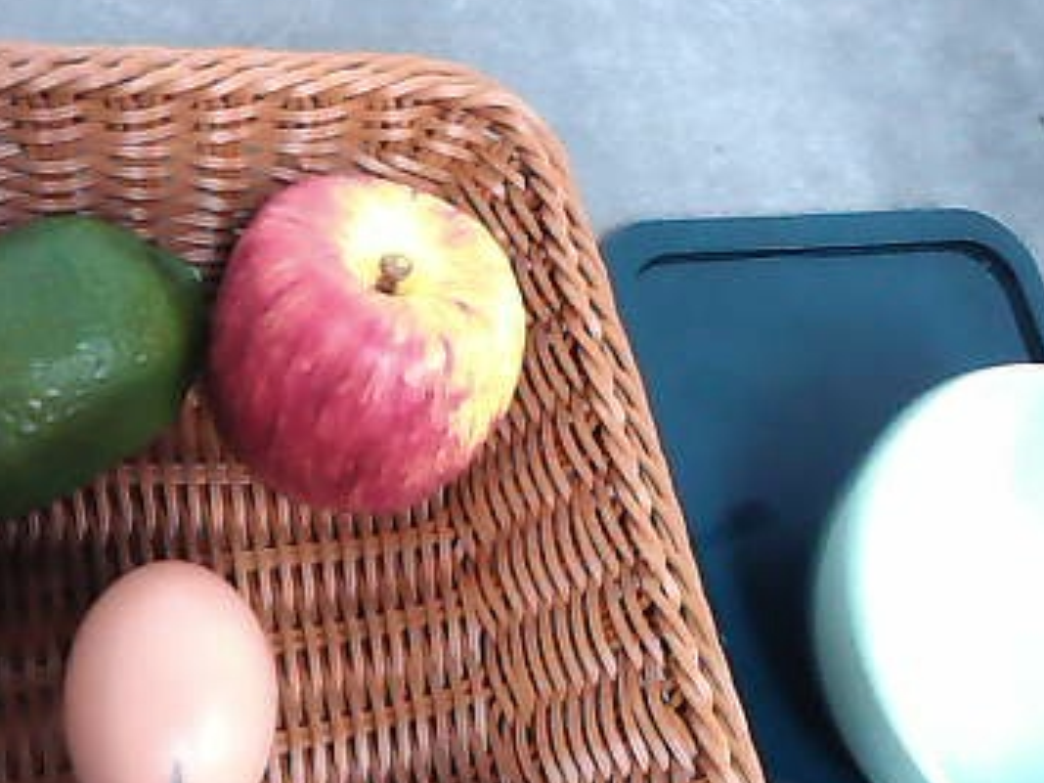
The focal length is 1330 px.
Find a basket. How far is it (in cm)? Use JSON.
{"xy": [500, 664], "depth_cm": 33.1}
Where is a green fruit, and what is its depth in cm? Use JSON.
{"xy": [30, 362], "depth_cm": 26.9}
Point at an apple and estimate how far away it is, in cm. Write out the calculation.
Position in the image: (365, 370)
Edges: (312, 503), (416, 192)
Size in the image = sqrt((416 - 312)^2 + (503 - 192)^2) = 328 px
Physical size ≈ 7.5 cm
Depth = focal length * physical size / size in the image = 1330 * 7.5 / 328 = 30.4 cm
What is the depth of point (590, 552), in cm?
31.3
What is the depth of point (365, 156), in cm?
33.8
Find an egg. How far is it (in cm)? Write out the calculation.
Position in the image: (168, 693)
Edges: (65, 676), (275, 718)
Size in the image = sqrt((275 - 65)^2 + (718 - 676)^2) = 214 px
Physical size ≈ 4.3 cm
Depth = focal length * physical size / size in the image = 1330 * 4.3 / 214 = 26.7 cm
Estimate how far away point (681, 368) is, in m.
0.399
